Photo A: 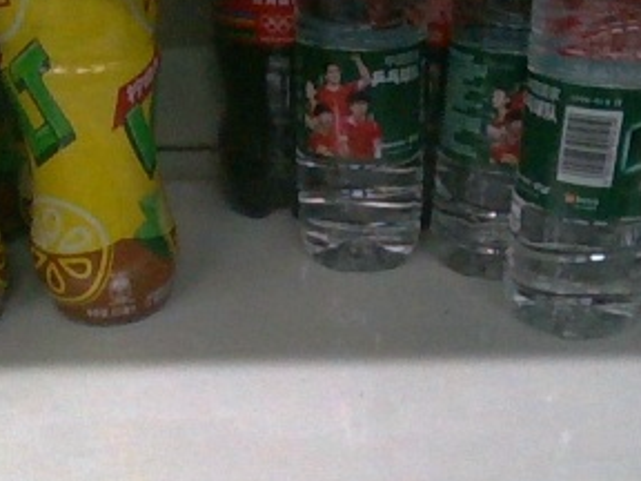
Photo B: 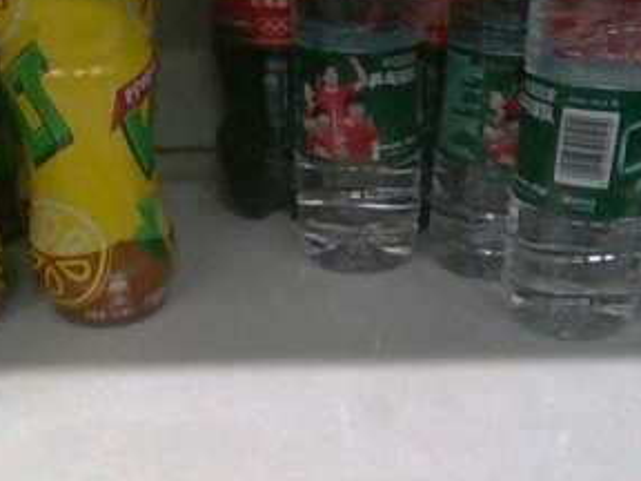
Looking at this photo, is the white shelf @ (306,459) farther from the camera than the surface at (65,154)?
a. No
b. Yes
a

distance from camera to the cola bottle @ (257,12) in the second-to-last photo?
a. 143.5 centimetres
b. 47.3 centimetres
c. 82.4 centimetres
b

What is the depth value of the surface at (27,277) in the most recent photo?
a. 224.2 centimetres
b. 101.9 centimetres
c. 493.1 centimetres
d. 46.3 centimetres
d

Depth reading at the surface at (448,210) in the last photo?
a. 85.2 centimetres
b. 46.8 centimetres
b

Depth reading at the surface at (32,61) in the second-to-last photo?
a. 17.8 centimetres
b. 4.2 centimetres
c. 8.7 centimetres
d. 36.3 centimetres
d

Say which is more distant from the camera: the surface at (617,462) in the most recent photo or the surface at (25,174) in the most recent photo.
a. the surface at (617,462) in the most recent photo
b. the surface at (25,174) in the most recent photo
b

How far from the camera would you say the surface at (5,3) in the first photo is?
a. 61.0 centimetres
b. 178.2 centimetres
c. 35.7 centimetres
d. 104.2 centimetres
c

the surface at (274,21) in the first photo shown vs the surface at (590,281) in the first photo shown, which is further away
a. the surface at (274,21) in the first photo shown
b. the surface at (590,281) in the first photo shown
a

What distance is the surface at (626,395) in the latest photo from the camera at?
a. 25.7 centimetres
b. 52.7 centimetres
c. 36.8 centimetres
c

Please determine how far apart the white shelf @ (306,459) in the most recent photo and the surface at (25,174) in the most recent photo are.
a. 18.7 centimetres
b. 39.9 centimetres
a

